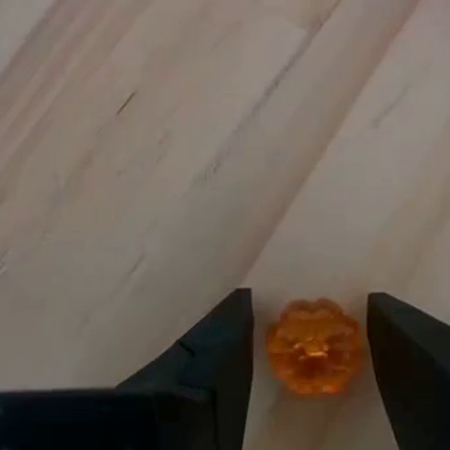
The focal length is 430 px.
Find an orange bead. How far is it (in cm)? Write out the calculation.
Position in the image: (313, 337)
Edges: (267, 349), (361, 344)
Size in the image = √((361 − 267)² + (349 − 344)²) = 94 px
Physical size ≈ 2.1 cm
Distance from the camera = focal length × physical size ÷ size in the image = 430 × 2.1 ÷ 94 = 9.6 cm
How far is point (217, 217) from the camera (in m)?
0.103
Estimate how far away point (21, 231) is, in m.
0.102
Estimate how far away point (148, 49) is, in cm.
10.9
